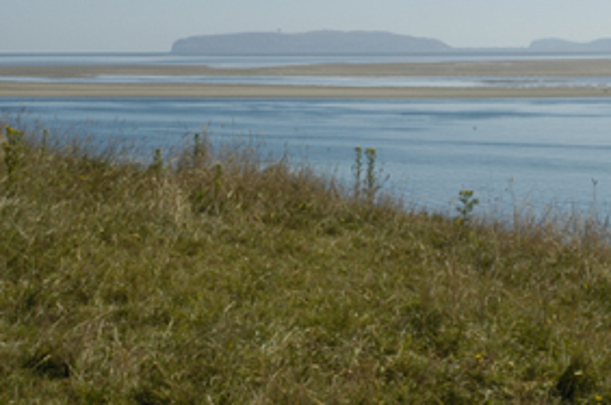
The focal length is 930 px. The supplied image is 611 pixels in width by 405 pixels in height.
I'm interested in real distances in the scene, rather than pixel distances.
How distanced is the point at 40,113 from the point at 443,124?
54.2 ft

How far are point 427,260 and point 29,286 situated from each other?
13.6 feet

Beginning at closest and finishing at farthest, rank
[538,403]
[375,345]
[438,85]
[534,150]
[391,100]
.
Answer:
[538,403]
[375,345]
[534,150]
[391,100]
[438,85]

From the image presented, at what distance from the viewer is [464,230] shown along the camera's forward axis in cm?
1156

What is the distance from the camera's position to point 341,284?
350 inches

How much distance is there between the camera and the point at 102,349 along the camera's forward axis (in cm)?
695

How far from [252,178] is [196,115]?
94.5ft

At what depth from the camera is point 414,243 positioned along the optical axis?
35.3 ft

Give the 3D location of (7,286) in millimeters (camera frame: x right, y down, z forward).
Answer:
(-2333, 651, 7912)

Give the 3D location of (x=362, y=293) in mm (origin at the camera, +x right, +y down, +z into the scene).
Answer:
(533, 826, 8600)

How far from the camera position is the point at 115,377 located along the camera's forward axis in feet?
21.6

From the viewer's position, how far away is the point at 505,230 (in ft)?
40.7

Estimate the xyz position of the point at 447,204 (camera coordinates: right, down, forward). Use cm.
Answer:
(288, 5, 1876)

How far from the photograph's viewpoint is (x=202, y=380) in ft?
22.0

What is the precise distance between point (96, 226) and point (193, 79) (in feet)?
222

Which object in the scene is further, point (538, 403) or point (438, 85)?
point (438, 85)

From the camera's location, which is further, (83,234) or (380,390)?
(83,234)

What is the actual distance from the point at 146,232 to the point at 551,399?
4.86 meters

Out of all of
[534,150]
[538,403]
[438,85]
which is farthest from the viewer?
[438,85]

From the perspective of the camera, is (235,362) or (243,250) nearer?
(235,362)

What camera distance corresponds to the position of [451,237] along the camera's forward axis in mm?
11260

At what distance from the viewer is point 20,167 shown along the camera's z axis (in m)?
11.2

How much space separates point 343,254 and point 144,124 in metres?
26.9
